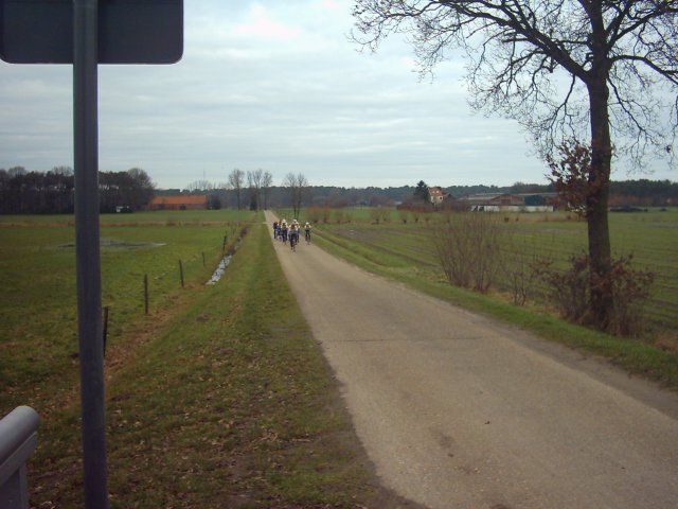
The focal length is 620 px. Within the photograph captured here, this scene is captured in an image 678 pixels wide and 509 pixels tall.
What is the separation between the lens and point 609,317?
37.6 ft

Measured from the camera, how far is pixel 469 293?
17.0m

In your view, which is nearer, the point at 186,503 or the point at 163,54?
the point at 163,54

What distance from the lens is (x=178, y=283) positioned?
2492 centimetres

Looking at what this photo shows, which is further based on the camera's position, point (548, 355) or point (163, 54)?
point (548, 355)

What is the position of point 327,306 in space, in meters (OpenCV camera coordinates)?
(-0.25, 1.19, 14.13)

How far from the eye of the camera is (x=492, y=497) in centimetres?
434

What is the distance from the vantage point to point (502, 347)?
30.7 feet

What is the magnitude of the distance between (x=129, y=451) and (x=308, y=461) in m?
1.92

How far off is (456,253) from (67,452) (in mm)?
16079

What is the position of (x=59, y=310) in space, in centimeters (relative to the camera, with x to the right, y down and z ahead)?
(-776, 155, 1734)

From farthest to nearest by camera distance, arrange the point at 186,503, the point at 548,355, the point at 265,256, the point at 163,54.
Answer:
1. the point at 265,256
2. the point at 548,355
3. the point at 186,503
4. the point at 163,54

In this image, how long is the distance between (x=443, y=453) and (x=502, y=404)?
61.1 inches

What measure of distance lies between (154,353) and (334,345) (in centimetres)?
375

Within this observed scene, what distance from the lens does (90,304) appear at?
251cm

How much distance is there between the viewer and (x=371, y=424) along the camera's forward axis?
19.7 ft

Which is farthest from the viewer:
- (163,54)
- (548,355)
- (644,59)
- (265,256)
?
(265,256)

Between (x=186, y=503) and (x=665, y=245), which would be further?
(x=665, y=245)

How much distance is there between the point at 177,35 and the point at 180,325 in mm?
12302

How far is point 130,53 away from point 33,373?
978 cm

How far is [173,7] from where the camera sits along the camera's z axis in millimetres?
2645

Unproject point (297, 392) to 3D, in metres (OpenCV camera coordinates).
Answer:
(-0.49, 1.61, 7.29)

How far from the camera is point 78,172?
2453mm
